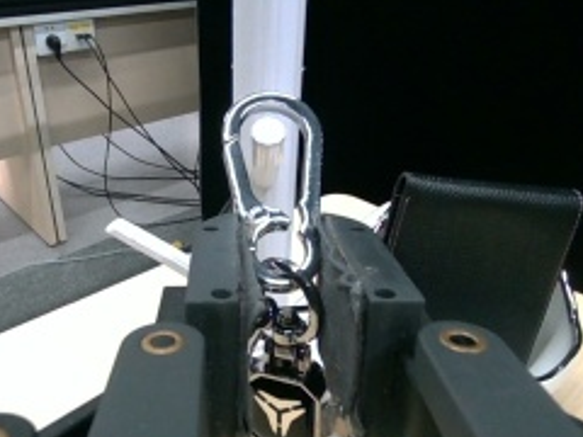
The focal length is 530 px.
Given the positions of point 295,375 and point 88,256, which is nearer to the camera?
point 295,375

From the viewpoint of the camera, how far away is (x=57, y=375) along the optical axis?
0.33m

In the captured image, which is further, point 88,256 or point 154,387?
point 88,256

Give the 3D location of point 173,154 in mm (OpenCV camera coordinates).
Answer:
(-466, -253, 2040)

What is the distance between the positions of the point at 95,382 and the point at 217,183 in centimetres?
119.9

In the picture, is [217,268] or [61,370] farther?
[61,370]

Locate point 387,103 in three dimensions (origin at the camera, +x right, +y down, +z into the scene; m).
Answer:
(0.202, -0.248, 1.160)

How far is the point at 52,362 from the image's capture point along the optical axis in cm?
33.6

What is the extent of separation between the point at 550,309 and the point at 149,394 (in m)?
0.30

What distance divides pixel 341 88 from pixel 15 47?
2.758ft

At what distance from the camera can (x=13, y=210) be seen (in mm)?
1771

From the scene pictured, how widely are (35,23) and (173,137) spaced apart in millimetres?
797

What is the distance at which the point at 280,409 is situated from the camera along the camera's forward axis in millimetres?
88

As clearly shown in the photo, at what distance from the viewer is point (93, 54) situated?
146.4 cm

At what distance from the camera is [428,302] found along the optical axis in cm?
29.3

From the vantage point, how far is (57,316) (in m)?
0.38

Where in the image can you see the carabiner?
[273,178]

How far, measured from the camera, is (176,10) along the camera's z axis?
1617 mm
